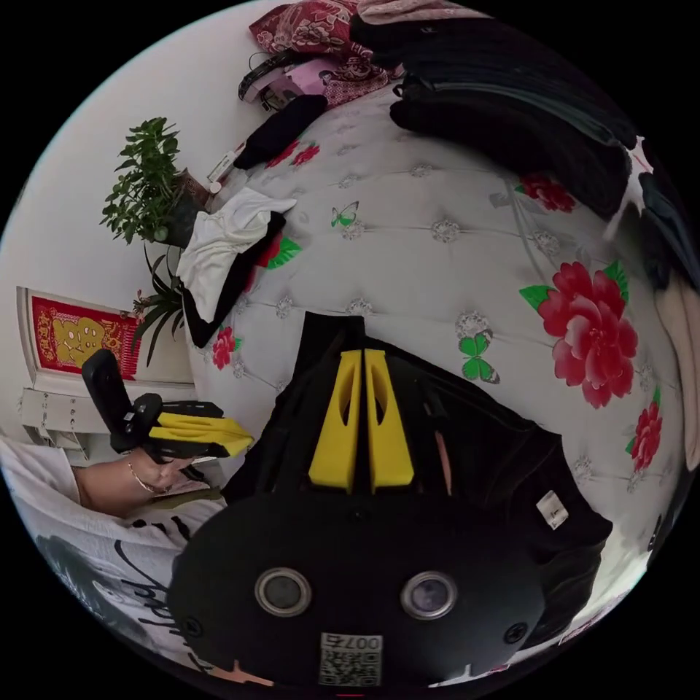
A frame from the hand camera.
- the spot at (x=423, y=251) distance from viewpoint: 0.210 m
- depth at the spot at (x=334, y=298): 0.257 m
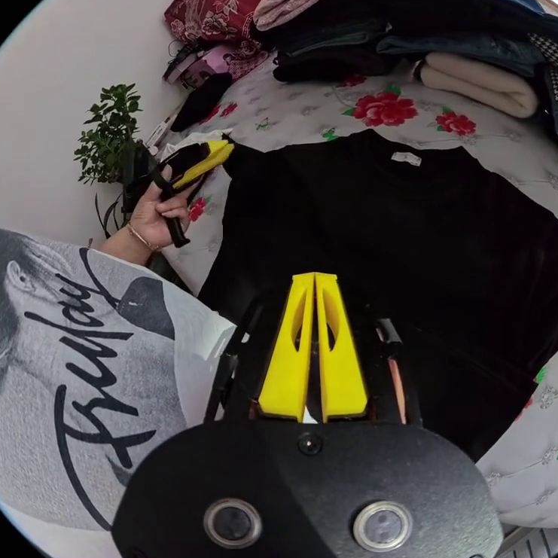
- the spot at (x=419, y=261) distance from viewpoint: 0.270 m
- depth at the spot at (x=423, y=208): 0.280 m
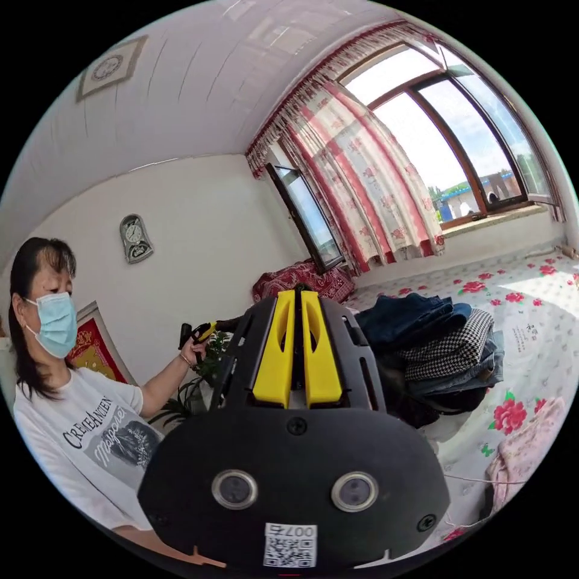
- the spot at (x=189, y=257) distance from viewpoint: 1.661 m
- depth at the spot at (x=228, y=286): 1.887 m
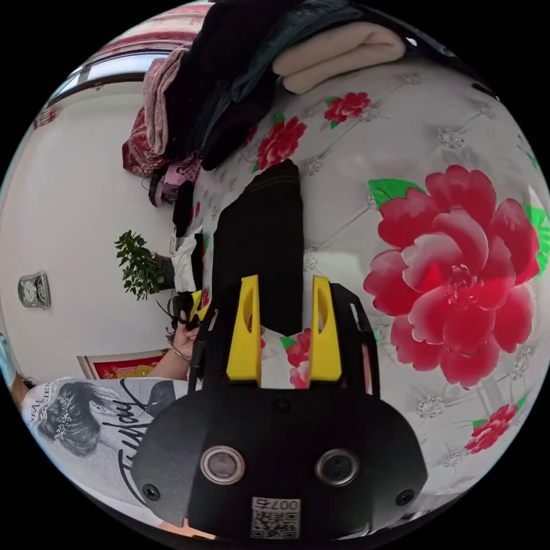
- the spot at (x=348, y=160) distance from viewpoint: 0.172 m
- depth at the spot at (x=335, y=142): 0.182 m
